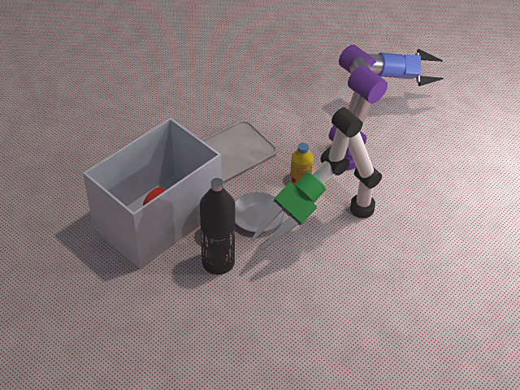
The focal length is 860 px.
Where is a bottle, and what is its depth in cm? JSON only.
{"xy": [217, 229], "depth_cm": 214.1}
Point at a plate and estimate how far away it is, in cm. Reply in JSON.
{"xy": [254, 210], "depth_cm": 242.7}
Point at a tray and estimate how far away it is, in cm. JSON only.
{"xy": [240, 148], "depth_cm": 259.4}
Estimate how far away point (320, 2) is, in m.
3.11
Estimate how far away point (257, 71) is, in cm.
284.0
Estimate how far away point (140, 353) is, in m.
2.11
